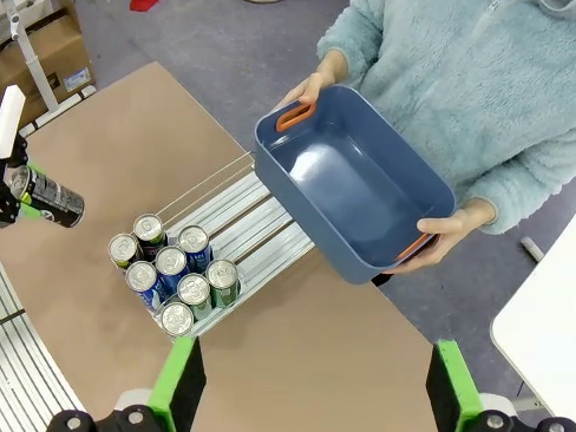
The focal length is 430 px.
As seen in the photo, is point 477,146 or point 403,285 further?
point 403,285

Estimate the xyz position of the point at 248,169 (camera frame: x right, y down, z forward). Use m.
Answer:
(-0.088, -0.103, 0.932)

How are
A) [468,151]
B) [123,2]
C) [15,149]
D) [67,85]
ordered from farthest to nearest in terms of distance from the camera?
[123,2] → [67,85] → [468,151] → [15,149]

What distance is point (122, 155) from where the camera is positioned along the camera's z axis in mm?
918

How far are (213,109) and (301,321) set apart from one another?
158.4cm

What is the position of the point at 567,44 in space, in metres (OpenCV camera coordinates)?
(0.386, -0.246, 0.468)

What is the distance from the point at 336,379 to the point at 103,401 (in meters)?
0.441

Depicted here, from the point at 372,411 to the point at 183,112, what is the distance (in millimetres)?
785

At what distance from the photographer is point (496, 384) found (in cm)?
163.3

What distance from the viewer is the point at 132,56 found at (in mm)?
2229

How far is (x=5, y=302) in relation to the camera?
33.75 inches

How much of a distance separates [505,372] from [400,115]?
1.499 meters

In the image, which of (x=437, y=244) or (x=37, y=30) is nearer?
(x=437, y=244)

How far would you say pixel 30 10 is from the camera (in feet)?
6.062

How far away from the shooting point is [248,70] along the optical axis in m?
2.264

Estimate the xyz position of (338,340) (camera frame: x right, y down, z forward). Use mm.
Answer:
(94, 237, 780)

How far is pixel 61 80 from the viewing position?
6.390 feet

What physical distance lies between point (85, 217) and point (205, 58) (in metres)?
1.682

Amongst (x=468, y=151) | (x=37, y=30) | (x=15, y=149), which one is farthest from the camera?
(x=37, y=30)

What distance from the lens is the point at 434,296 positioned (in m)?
1.794

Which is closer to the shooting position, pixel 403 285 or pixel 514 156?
pixel 514 156

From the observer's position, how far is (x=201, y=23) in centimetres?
240.4

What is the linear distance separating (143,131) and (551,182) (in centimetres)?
87.1
